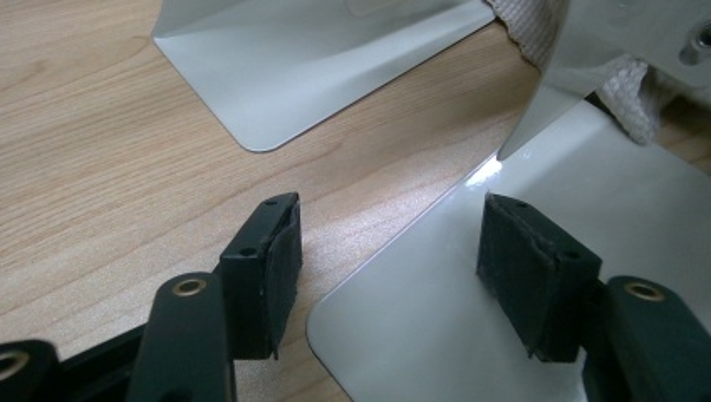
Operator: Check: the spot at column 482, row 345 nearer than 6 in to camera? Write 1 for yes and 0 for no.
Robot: 1
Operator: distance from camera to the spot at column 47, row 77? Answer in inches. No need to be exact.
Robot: 6
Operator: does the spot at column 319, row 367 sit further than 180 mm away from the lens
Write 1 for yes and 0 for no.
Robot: 0
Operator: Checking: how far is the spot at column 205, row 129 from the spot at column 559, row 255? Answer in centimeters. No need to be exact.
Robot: 12
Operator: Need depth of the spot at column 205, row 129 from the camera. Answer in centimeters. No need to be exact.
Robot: 13
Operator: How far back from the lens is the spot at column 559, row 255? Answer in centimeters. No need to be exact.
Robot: 7
